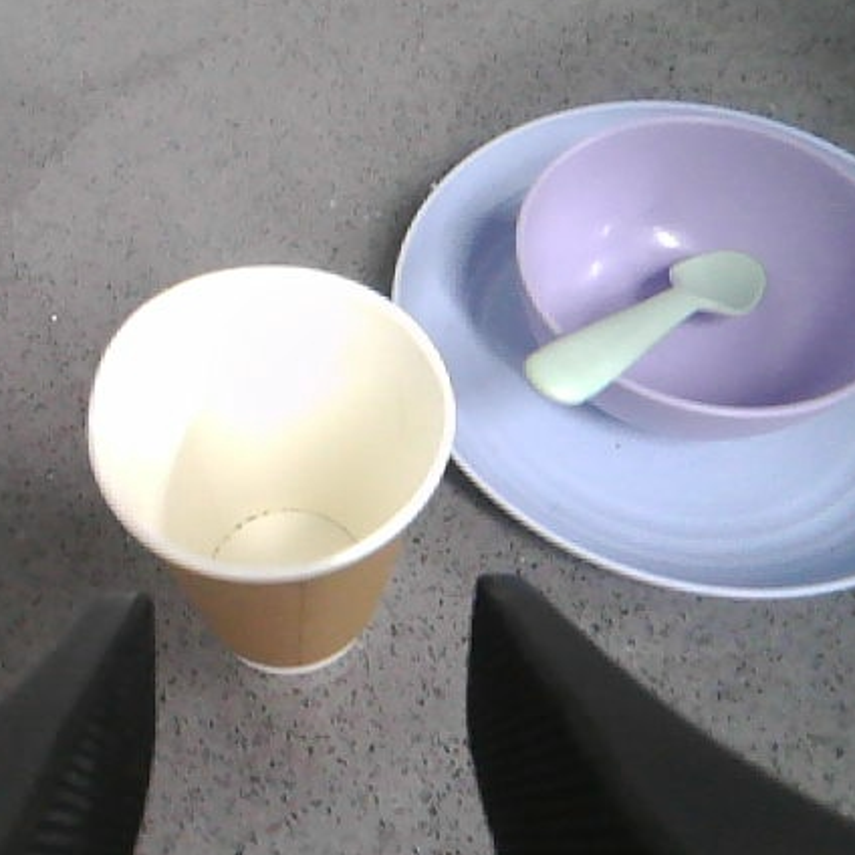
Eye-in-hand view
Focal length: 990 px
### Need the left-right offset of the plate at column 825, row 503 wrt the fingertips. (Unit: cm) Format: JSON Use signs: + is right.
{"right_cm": 19}

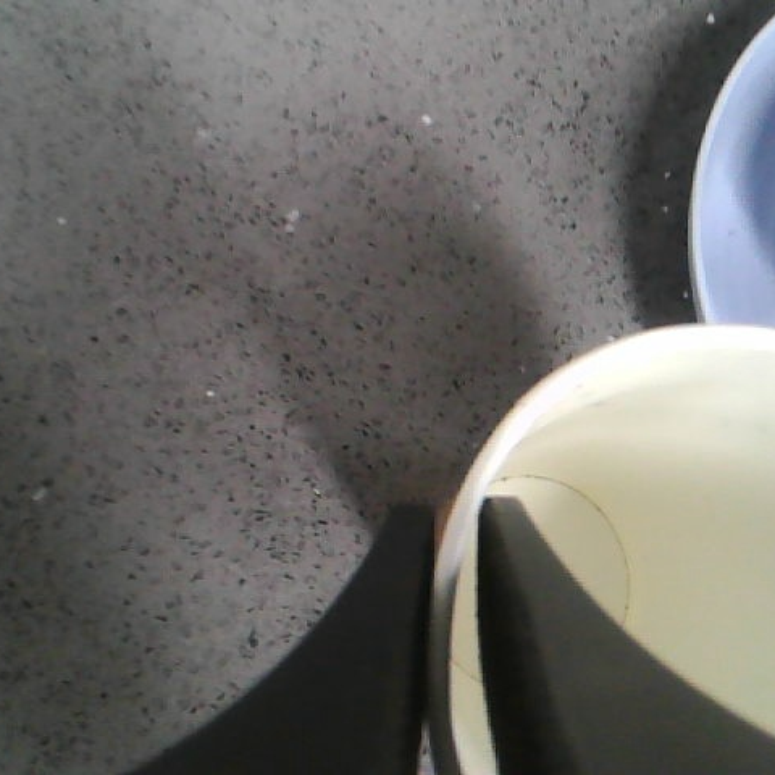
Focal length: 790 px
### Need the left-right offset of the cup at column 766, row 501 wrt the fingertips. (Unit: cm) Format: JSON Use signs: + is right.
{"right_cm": 6}

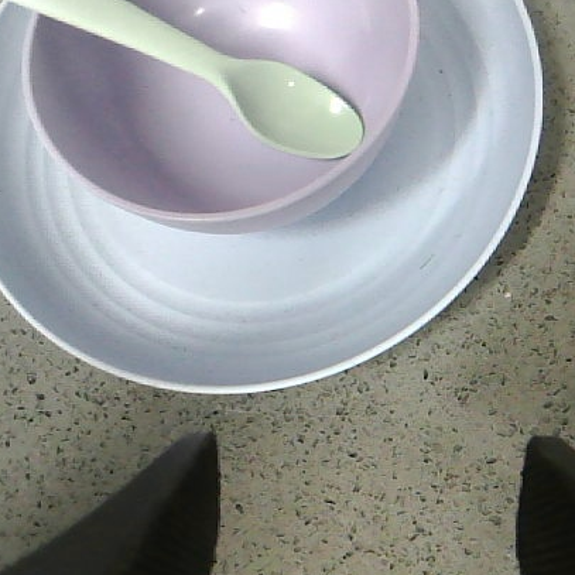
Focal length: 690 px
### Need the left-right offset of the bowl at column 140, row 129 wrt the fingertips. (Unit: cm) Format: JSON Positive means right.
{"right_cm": -9}

